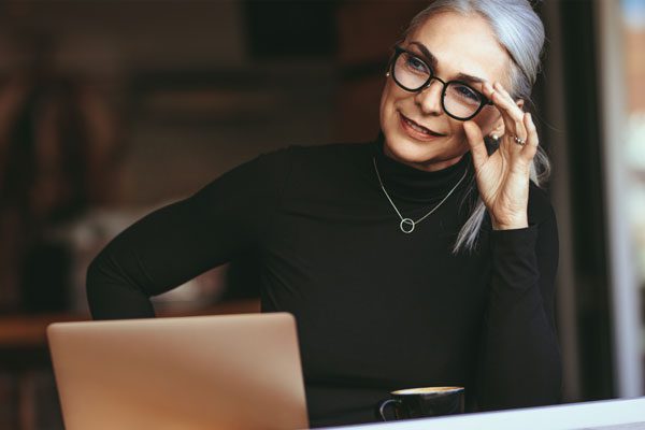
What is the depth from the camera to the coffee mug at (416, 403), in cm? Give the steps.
Edge pixels: (378, 406), (464, 398)
Real span across the line of sight: about 10.4 cm
Apparent span = sqrt((464 - 378)^2 + (406 - 398)^2) = 86 px
Focal length: about 1410 px
Depth = focal length * real span / apparent span = 1410 * 10.4 / 86 = 170.5 cm
